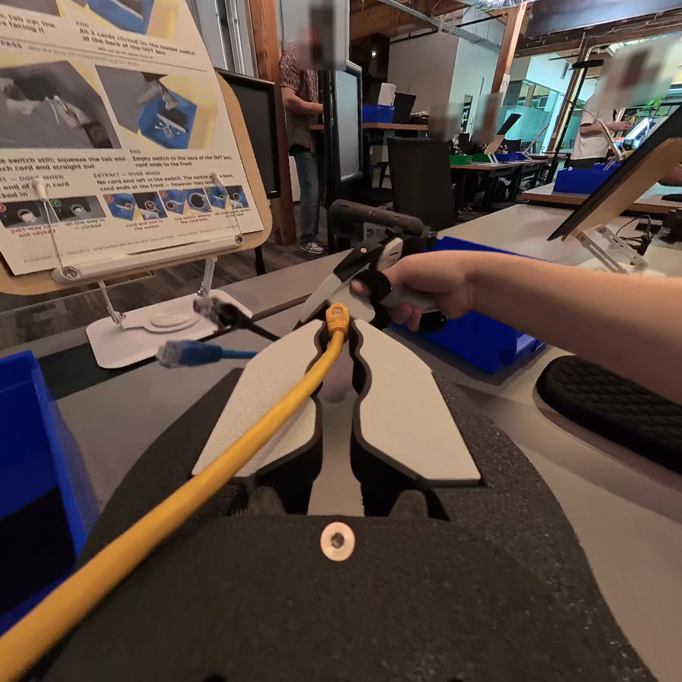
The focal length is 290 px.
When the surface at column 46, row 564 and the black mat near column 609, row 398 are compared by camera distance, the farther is the black mat near column 609, row 398.
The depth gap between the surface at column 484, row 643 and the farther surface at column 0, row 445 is 21.3 cm.
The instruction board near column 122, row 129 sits 32.6 cm from the camera.
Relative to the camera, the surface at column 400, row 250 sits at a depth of 32.5 cm.
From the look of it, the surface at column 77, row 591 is 4.1 cm from the camera.
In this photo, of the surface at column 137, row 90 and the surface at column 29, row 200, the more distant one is the surface at column 137, row 90.
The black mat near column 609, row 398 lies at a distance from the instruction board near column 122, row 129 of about 63.5 cm.
